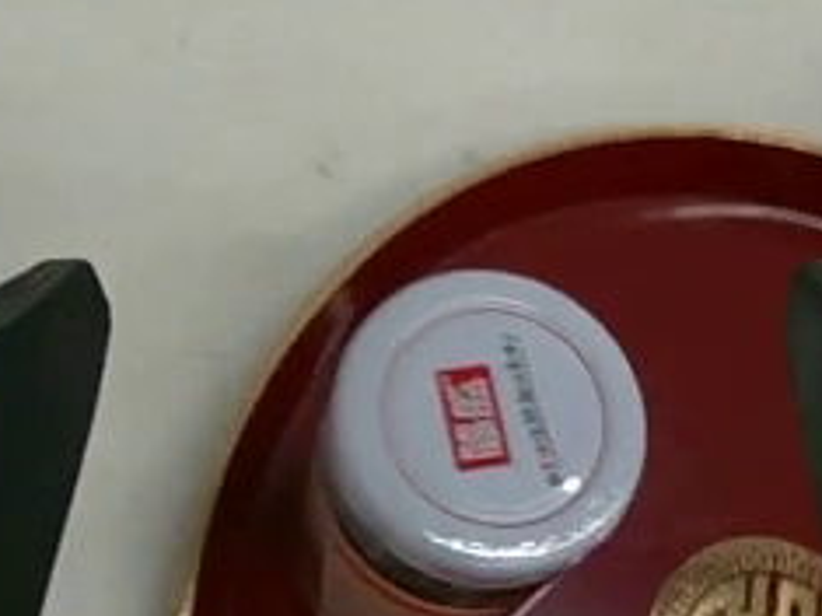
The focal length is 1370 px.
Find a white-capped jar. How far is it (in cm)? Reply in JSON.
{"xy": [480, 456], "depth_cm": 25.7}
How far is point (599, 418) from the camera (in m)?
0.27
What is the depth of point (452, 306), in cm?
27.3
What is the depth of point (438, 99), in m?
0.42
